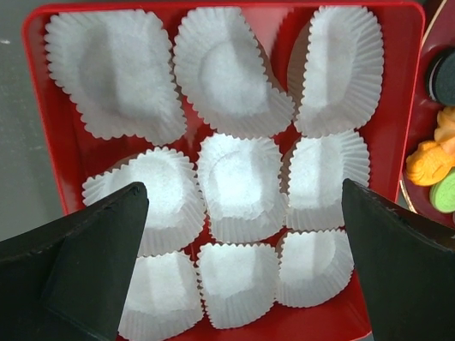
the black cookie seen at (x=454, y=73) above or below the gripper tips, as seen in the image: above
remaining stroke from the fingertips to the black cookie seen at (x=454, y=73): 12.7 centimeters
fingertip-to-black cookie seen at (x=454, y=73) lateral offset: 16.2 centimeters to the right
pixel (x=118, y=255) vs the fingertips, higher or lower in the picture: lower
